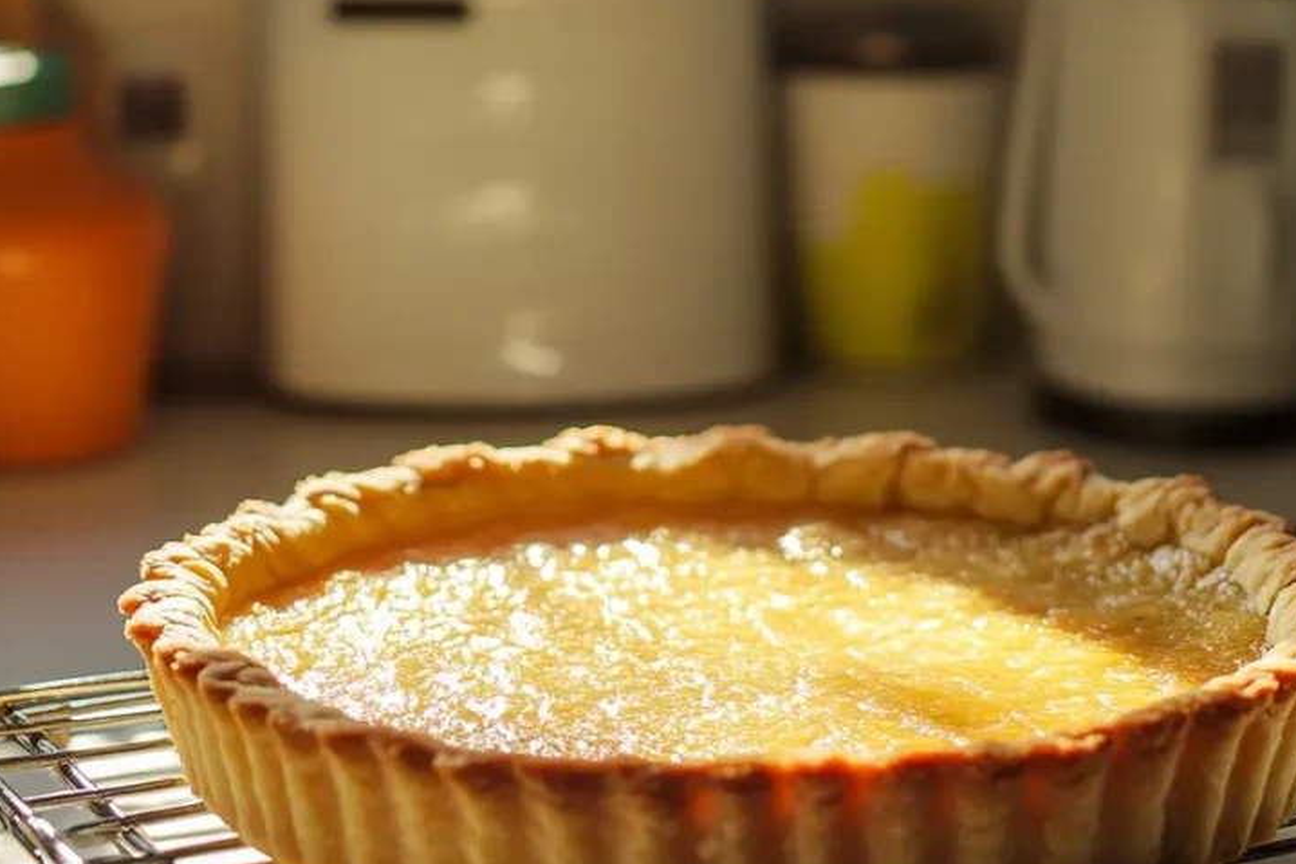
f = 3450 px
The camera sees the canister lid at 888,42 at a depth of 117.3 cm.
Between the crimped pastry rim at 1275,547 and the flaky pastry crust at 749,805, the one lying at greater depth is the crimped pastry rim.
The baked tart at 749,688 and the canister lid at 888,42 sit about 46.6 cm from each other.
